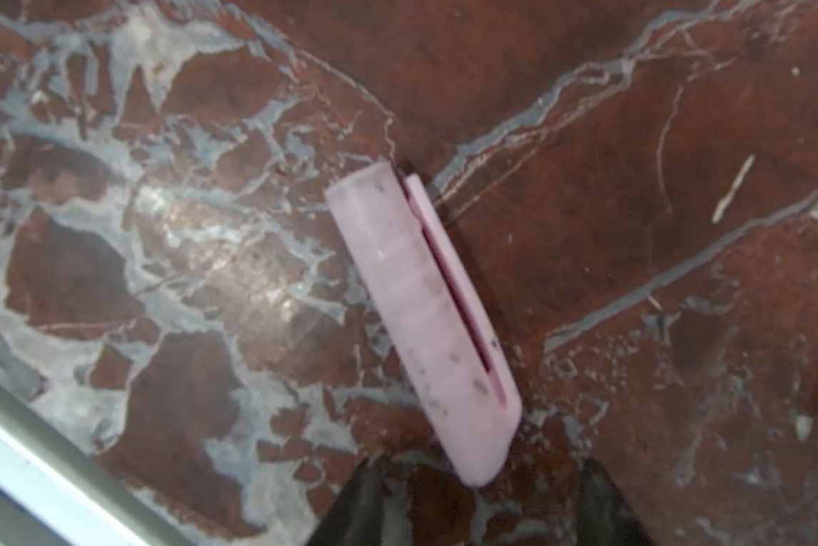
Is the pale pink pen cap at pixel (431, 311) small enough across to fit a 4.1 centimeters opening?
yes
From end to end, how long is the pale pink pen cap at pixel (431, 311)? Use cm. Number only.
5.8
